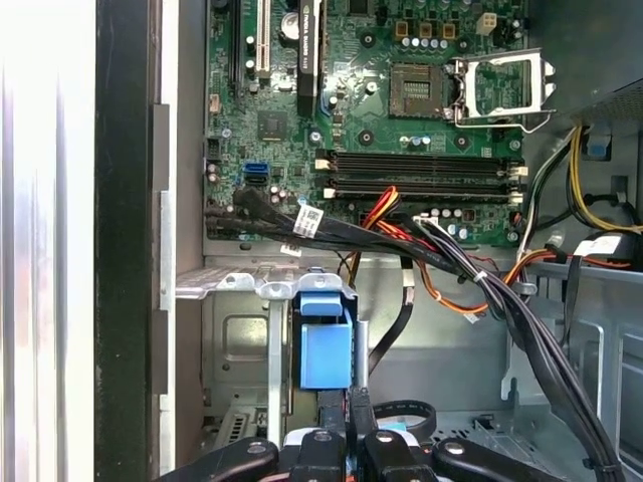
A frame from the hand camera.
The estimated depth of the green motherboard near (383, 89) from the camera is 304 mm.
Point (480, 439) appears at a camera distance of 305 mm.
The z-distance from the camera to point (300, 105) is 253 mm.
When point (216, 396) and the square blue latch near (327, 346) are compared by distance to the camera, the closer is the square blue latch near (327, 346).
